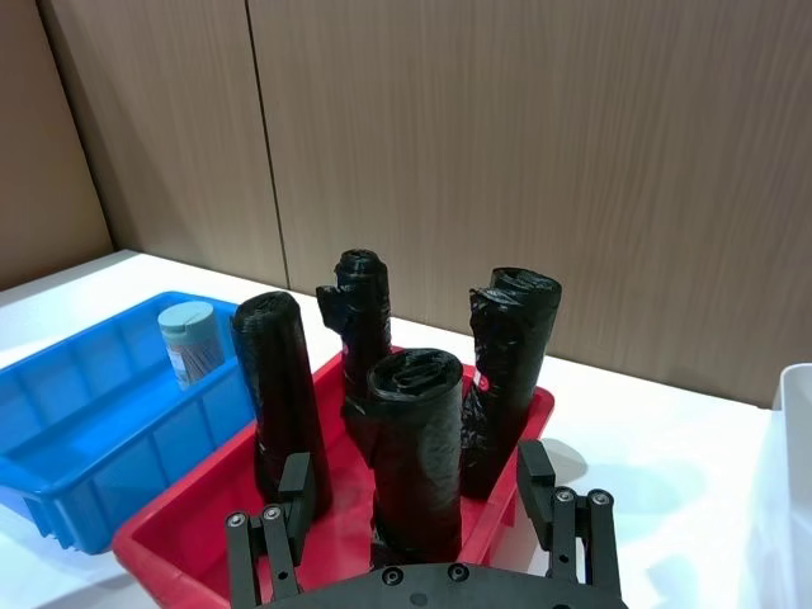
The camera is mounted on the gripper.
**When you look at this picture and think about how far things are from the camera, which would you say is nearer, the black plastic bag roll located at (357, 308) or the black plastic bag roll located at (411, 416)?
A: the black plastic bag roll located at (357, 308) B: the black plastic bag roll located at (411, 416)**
B: the black plastic bag roll located at (411, 416)

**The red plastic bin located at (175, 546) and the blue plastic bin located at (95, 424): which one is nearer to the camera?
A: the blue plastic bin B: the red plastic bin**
B: the red plastic bin

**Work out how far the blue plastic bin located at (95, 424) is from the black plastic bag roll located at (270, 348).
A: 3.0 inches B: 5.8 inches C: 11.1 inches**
C: 11.1 inches

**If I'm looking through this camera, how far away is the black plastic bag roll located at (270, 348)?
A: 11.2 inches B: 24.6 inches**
A: 11.2 inches

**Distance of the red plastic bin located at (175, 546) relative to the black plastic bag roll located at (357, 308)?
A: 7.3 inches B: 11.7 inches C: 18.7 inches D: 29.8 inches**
A: 7.3 inches

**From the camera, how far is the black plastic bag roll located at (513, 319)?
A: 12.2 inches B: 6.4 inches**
A: 12.2 inches

